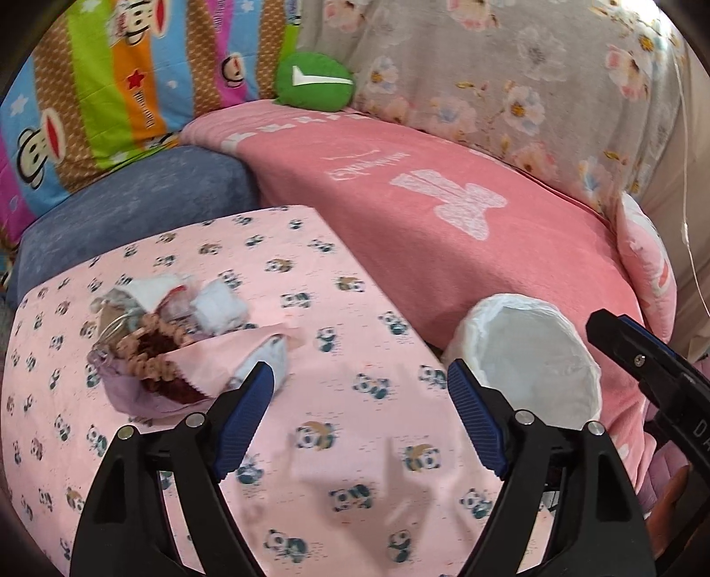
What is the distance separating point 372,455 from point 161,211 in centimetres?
61.6

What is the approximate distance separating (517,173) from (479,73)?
1.246 feet

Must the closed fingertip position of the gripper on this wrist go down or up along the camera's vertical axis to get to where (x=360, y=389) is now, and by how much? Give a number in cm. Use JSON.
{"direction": "down", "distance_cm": 6.2}

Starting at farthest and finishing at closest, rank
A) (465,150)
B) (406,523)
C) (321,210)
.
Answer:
(465,150) → (321,210) → (406,523)

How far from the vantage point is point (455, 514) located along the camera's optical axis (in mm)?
175

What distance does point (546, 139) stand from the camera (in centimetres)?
65.6

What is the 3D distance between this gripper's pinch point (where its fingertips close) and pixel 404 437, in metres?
0.15

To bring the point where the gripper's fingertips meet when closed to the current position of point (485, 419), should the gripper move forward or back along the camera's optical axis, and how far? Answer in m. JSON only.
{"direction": "back", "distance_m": 0.055}

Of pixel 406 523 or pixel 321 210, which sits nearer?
pixel 406 523

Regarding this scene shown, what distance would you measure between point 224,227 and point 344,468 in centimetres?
38.2

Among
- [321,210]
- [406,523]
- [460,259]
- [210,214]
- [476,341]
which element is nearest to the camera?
[406,523]

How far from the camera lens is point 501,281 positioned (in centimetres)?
38.3

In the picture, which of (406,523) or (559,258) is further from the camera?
(559,258)

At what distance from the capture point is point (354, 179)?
0.48 m

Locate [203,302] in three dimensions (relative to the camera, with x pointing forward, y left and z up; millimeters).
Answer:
(245, 161, -12)

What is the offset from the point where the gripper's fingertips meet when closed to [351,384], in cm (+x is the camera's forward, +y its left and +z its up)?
(12.8, 0.9, -5.7)

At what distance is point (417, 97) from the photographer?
849 millimetres

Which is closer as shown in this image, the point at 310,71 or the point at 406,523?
the point at 406,523

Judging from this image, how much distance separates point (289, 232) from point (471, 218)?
318 mm

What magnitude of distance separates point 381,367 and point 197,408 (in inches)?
7.33

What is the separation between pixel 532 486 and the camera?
44 mm

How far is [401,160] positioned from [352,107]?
673 mm

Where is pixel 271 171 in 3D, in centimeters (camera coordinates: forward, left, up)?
(55.8, 20.5, 27.4)

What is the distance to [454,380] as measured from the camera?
10.5 centimetres

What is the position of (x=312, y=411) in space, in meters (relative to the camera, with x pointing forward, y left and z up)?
(0.232, 0.045, -0.111)

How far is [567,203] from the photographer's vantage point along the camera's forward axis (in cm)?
69.3

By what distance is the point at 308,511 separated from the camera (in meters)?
0.17
